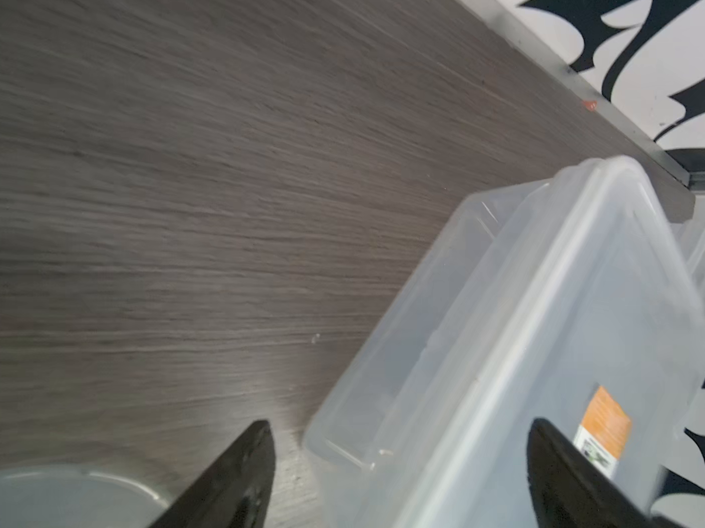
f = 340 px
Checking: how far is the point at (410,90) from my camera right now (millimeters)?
~206 millimeters
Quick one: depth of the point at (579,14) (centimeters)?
~24.9 centimeters
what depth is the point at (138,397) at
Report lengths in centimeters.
~16.1 centimeters
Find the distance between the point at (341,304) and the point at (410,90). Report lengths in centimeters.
~13.3 centimeters
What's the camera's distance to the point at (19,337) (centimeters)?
~14.0 centimeters
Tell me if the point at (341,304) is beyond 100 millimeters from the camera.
yes
